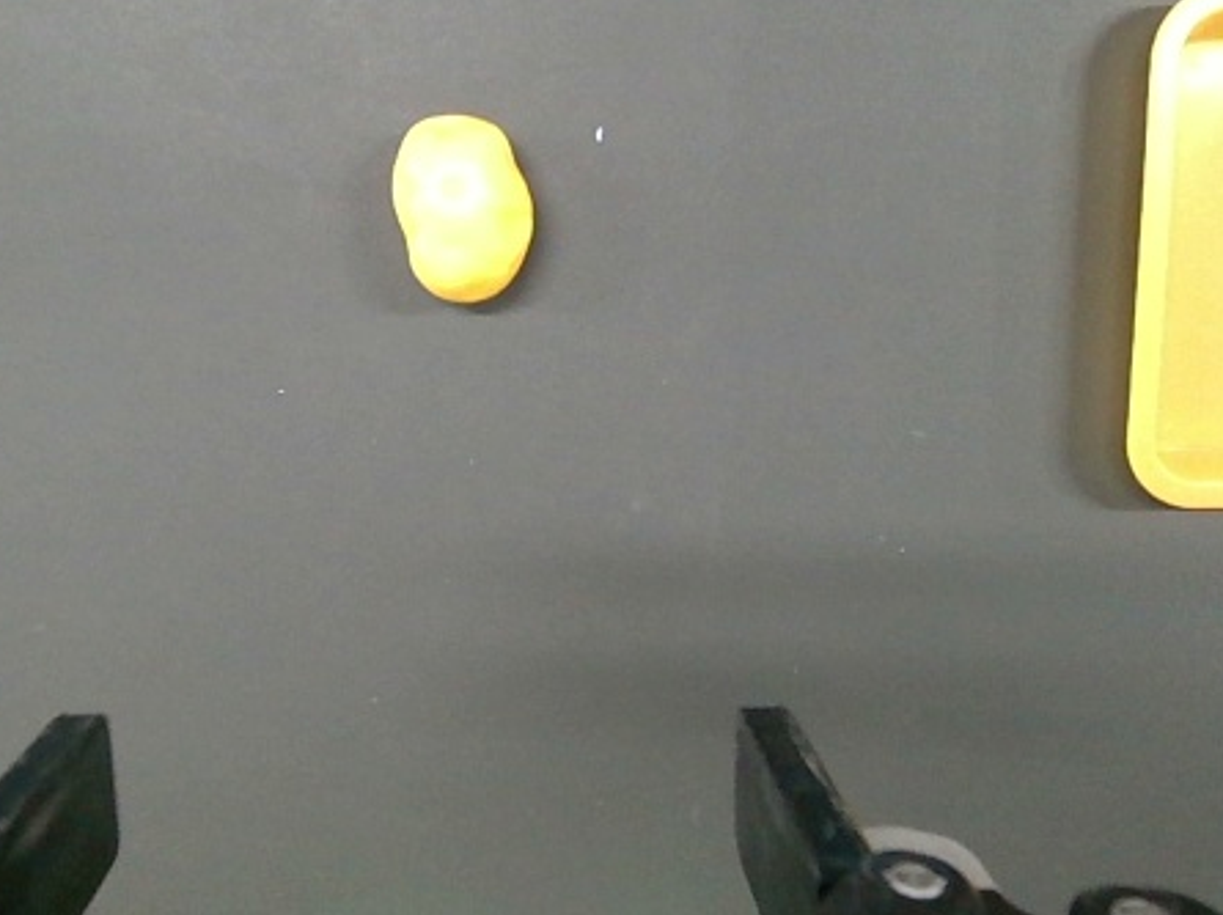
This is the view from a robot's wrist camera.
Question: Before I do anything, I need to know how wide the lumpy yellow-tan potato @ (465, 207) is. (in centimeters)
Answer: 6.7 centimeters

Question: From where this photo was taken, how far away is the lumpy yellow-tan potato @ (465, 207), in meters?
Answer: 0.515 meters

